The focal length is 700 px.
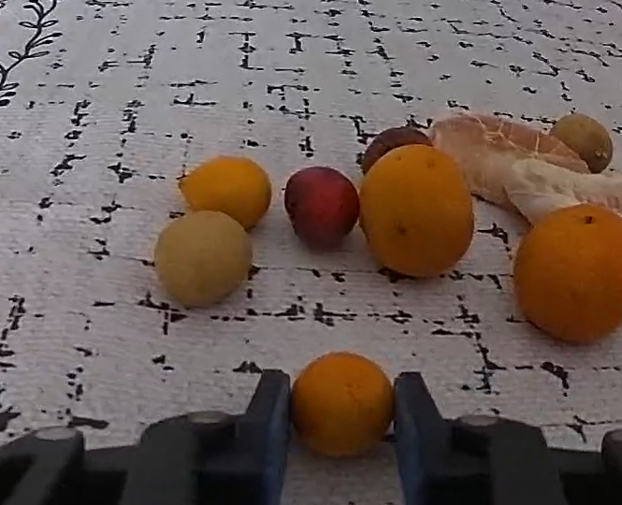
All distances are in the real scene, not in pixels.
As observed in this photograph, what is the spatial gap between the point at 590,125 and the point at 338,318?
14.0 centimetres

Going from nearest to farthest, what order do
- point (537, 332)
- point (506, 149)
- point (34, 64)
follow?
point (537, 332)
point (506, 149)
point (34, 64)

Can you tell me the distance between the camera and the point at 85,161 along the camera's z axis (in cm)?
23.5

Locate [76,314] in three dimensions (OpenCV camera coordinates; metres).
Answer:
(-0.065, 0.017, 0.185)

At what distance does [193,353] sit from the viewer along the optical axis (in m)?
0.18

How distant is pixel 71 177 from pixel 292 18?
17.3 cm

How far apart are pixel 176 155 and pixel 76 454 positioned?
16.5 cm

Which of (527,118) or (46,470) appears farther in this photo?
(527,118)

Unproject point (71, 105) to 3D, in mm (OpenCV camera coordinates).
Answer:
(-95, -57, 261)

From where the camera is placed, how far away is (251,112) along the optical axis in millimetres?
266

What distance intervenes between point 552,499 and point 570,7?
0.43 m

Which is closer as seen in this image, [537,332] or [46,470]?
[46,470]

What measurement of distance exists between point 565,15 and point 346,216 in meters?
0.29

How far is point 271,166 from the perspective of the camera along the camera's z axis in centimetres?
24.7

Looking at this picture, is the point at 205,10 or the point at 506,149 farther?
the point at 205,10

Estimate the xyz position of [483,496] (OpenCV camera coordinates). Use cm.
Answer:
(2.5, 3.6, 9.7)

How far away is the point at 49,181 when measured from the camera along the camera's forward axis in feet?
0.74

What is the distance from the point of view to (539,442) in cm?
9.6

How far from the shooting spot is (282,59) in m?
0.31

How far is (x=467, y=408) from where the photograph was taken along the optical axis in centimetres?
17.8

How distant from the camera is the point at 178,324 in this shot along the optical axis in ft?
0.62

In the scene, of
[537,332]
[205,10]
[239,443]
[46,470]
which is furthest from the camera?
[205,10]

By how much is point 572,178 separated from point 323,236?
0.09m
